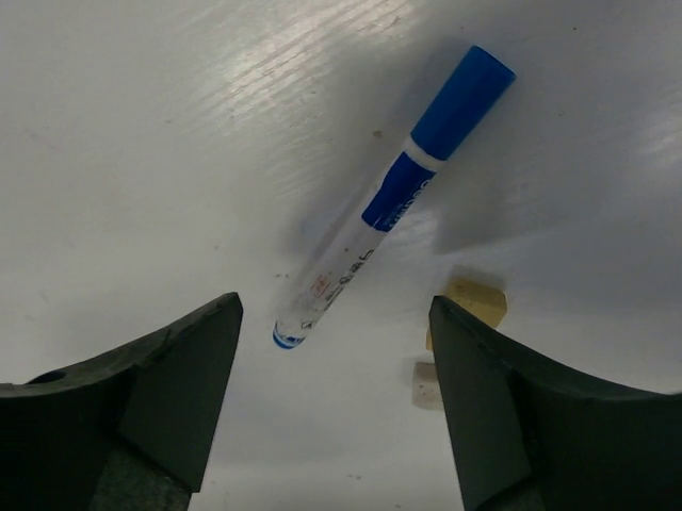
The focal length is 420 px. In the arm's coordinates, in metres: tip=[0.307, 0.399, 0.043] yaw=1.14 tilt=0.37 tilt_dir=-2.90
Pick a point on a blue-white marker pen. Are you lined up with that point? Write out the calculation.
Blue-white marker pen: pixel (480, 80)
Spot straight below the gripper: (345, 278)
Offset right in the picture: about 0.039 m
Offset up in the picture: about 0.074 m
Picture right, in the arm's axes = (cos(yaw), sin(yaw)) = (cos(1.14), sin(1.14)) = (0.418, 0.909)
Picture up, in the arm's axes = (-sin(yaw), cos(yaw)) = (-0.909, 0.418)
Move = offset right * picture right + offset up * picture up = 0.039 * (0.418, 0.909) + 0.074 * (-0.909, 0.418) = (-0.051, 0.066) m
Goal = tip + move = (0.307, 0.399) + (-0.051, 0.066) = (0.256, 0.465) m
Length of the move = sqrt((-0.051)^2 + 0.066^2) = 0.083 m
Lined up (within 0.02 m)? 0.083 >= 0.02, so no
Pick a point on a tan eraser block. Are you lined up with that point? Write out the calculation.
Tan eraser block: pixel (482, 300)
Spot straight below the gripper: (345, 278)
Offset right in the picture: about 0.052 m
Offset up in the picture: about -0.006 m
Picture right, in the arm's axes = (cos(yaw), sin(yaw)) = (cos(1.14), sin(1.14)) = (0.418, 0.909)
Picture up, in the arm's axes = (-sin(yaw), cos(yaw)) = (-0.909, 0.418)
Move = offset right * picture right + offset up * picture up = 0.052 * (0.418, 0.909) + (-0.006) * (-0.909, 0.418) = (0.027, 0.045) m
Goal = tip + move = (0.307, 0.399) + (0.027, 0.045) = (0.334, 0.444) m
Length of the move = sqrt(0.027^2 + 0.045^2) = 0.052 m
Lined up (within 0.02 m)? 0.052 >= 0.02, so no
